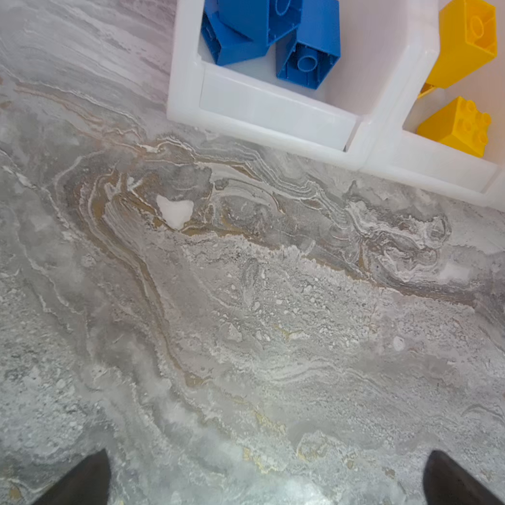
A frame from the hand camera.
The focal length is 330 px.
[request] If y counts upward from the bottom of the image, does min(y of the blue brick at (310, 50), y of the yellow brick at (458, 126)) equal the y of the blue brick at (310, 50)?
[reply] No
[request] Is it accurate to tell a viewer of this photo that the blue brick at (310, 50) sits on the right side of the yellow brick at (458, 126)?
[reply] No
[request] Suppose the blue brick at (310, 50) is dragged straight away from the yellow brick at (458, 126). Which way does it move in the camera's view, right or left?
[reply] Left
